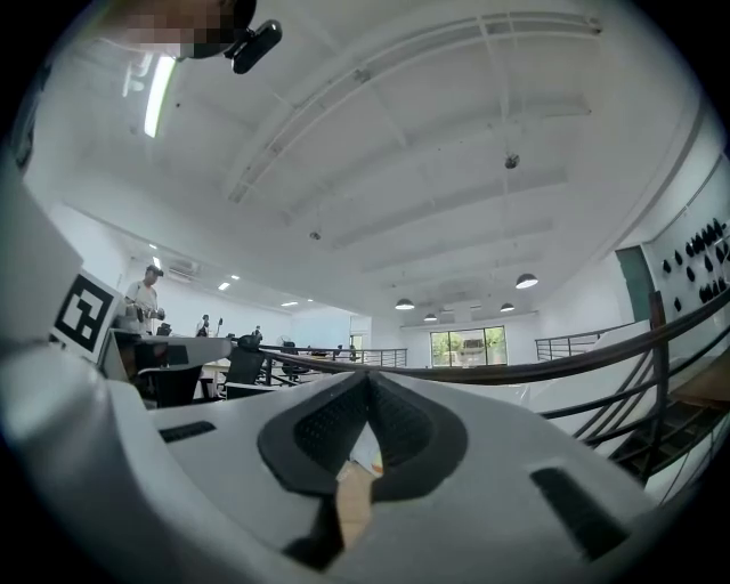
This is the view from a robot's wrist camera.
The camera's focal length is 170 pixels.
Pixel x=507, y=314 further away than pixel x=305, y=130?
Yes.

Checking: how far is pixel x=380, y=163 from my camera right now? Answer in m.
2.33 m or so.

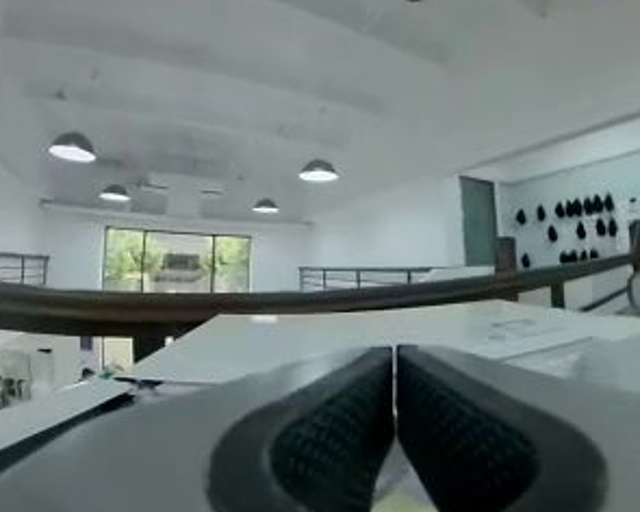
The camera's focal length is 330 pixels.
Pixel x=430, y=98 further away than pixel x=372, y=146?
No.

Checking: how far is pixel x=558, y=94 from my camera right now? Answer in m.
2.36 m or so.

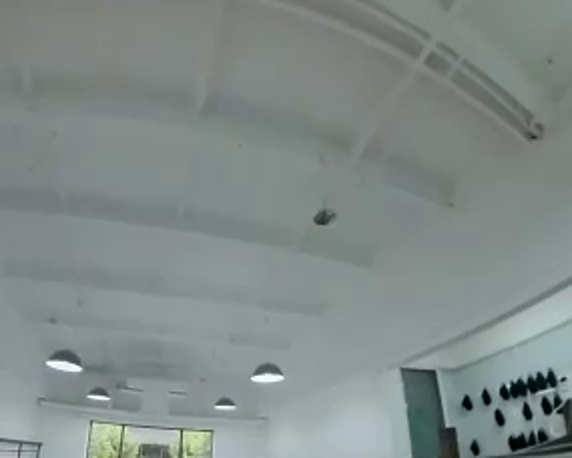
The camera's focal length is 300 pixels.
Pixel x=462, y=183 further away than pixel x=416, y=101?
Yes.

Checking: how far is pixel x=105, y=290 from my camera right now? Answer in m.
4.11 m or so.

